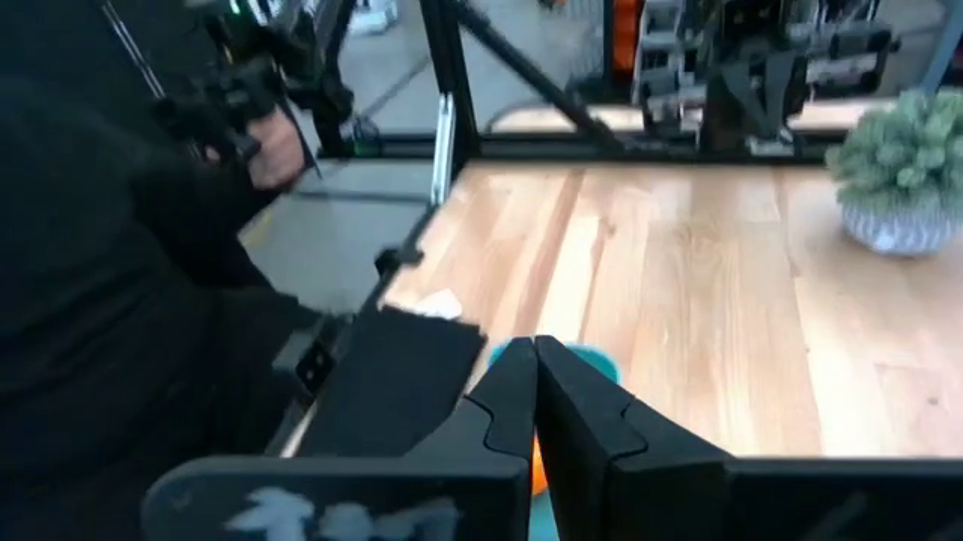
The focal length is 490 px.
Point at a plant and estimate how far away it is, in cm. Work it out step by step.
Location: (894, 164)
Opposite edges: (894, 107), (894, 212)
Apparent span = 212 - 107 = 105 px
Actual span ≈ 9.1 cm
Distance = focal length × actual span / apparent span = 490 × 9.1 / 105 = 42.5 cm
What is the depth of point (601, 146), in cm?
67.5
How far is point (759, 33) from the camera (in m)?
0.395
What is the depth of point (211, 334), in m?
0.770
